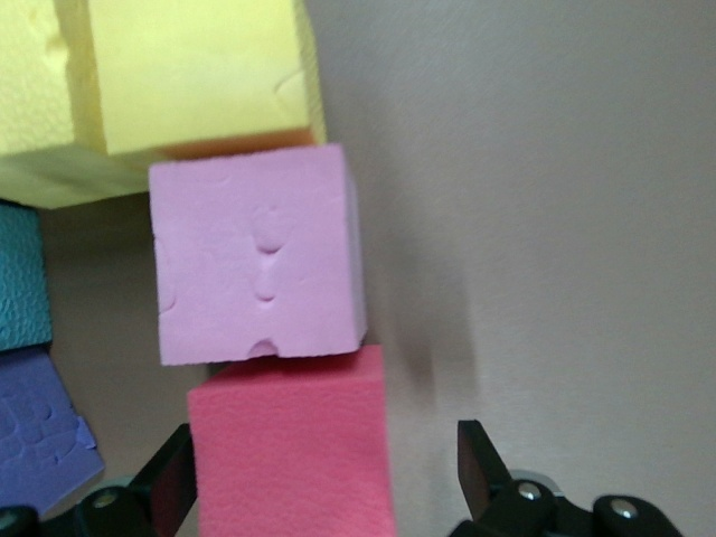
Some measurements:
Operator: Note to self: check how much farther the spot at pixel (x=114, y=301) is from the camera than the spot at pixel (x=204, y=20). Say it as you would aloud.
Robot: six centimetres
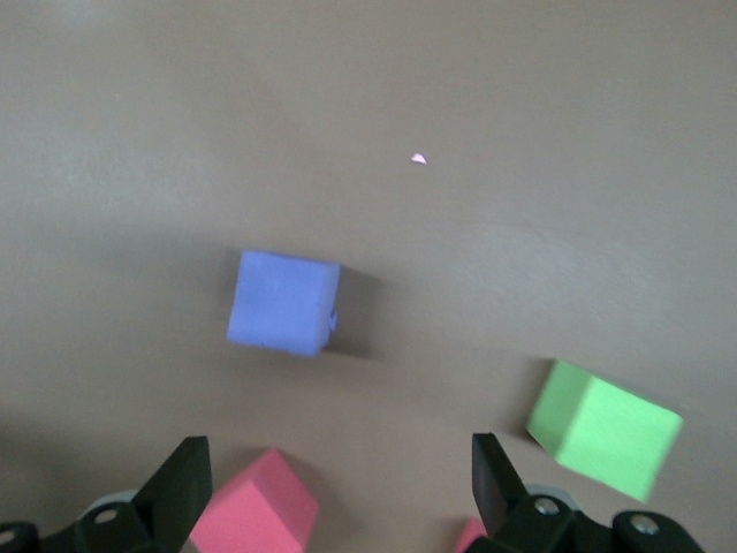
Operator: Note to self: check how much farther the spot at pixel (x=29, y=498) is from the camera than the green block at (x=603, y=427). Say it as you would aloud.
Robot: nine centimetres
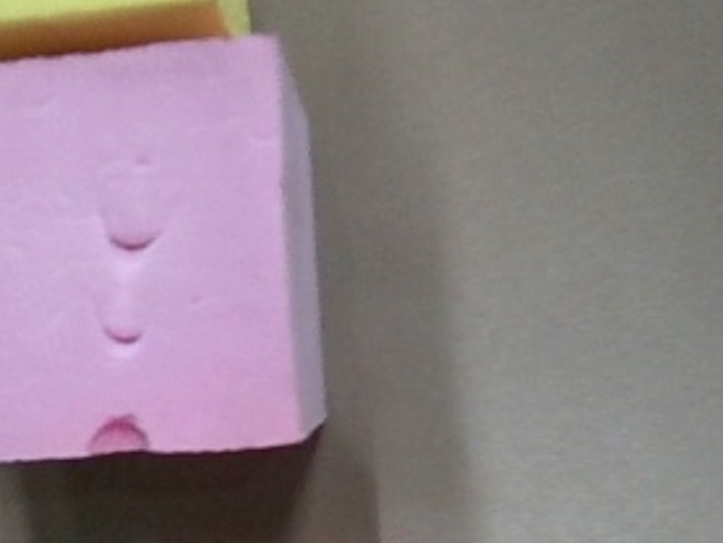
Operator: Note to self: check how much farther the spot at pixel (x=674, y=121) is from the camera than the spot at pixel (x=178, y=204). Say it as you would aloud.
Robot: six centimetres
